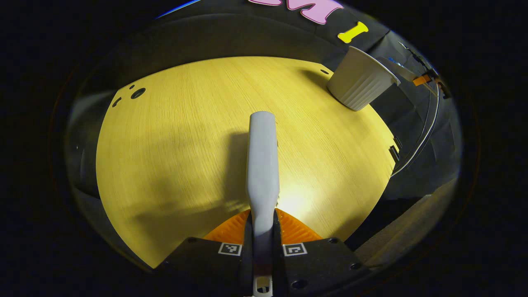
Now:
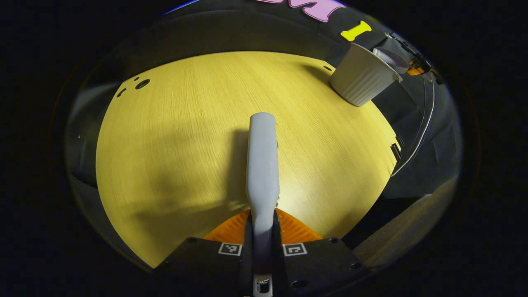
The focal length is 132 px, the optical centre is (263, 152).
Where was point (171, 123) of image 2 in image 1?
[170, 131]
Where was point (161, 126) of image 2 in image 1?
[160, 134]
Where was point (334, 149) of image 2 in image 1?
[332, 155]
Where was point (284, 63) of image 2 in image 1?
[281, 68]
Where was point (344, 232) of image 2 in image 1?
[347, 235]
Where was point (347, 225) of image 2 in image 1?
[347, 228]
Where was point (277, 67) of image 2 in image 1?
[274, 72]
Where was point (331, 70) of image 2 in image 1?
[329, 74]
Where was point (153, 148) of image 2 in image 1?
[152, 156]
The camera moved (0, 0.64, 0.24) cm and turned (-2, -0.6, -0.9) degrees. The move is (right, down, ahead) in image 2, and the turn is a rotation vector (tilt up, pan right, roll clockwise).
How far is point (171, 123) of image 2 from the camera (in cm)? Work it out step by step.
In image 1: (170, 131)
Lens distortion: too large to triangulate
Estimated depth ≈ 21.0 cm
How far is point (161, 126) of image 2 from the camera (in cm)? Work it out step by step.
In image 1: (160, 134)
Lens distortion: too large to triangulate
Estimated depth ≈ 20.1 cm
